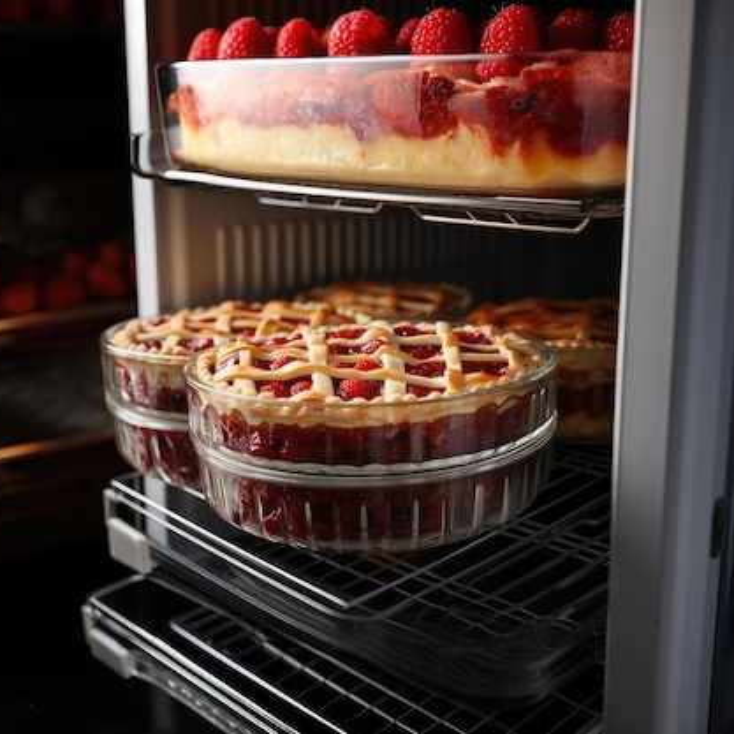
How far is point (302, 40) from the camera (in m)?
0.833
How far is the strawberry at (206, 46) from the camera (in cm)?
90.2
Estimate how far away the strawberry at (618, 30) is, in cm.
68.2
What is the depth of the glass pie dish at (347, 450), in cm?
72.3
